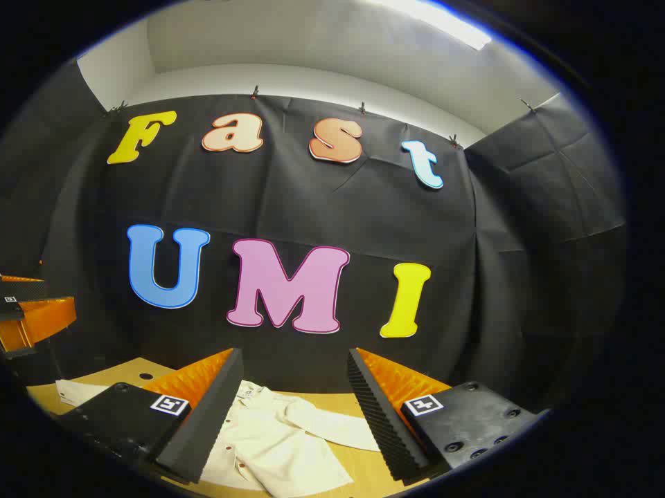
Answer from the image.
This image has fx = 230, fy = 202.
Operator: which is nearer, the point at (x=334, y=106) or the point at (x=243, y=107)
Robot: The point at (x=243, y=107)
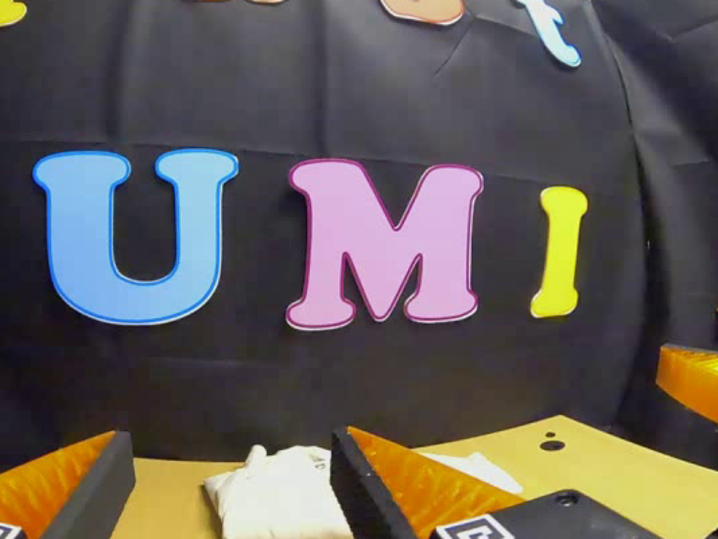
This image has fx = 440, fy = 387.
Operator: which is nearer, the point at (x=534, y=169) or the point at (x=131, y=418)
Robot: The point at (x=131, y=418)
